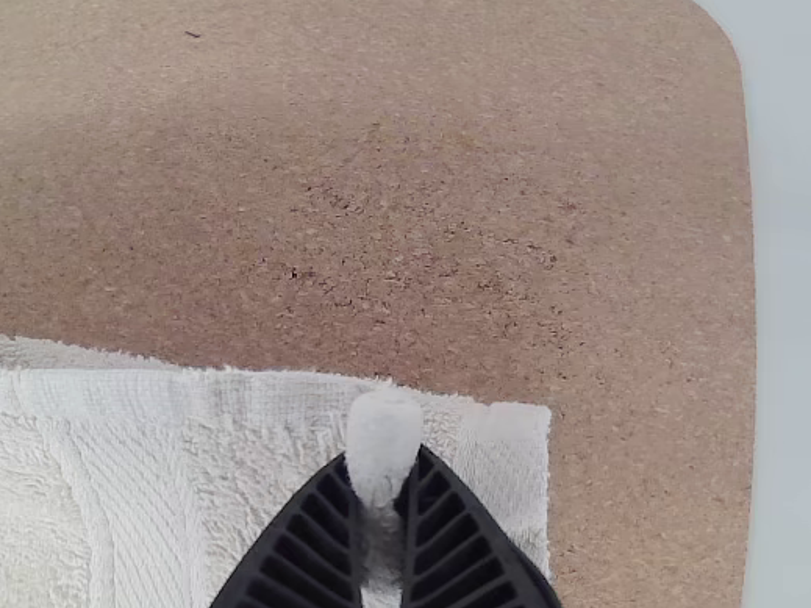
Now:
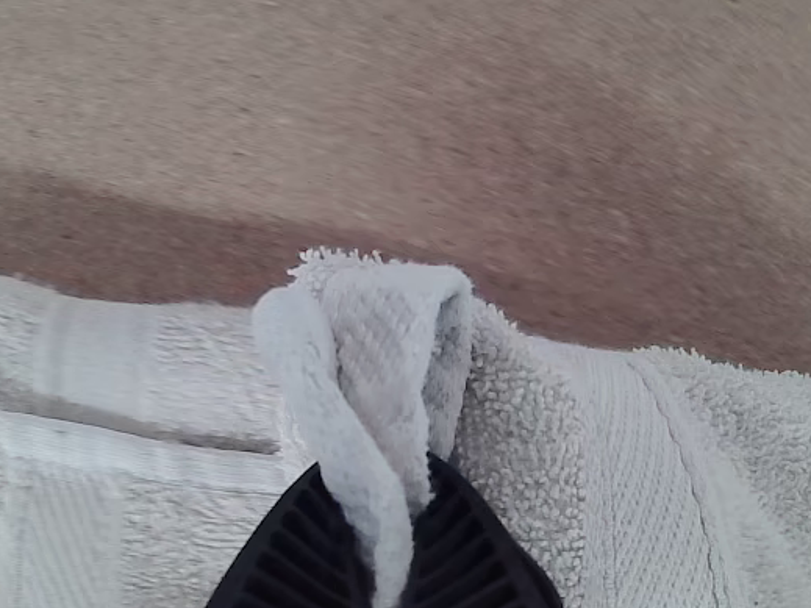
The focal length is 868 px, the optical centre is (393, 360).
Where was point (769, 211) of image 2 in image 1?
[192, 177]
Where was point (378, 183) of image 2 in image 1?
out of view
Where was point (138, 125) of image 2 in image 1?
out of view
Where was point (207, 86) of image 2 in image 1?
out of view
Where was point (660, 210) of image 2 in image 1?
[98, 197]
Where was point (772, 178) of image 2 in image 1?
[197, 152]
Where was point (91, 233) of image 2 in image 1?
out of view
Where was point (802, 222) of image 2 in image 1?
[224, 179]
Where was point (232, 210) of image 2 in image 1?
out of view
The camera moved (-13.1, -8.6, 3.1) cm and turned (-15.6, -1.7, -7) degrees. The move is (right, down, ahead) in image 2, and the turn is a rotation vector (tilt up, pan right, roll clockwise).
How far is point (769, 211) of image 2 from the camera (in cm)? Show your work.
In image 1: (192, 177)
Lens distortion: too large to triangulate
Depth by eye: about 18.7 cm
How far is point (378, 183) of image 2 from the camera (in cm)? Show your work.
In image 1: out of view, so can't triangulate
Depth by eye: about 18.7 cm
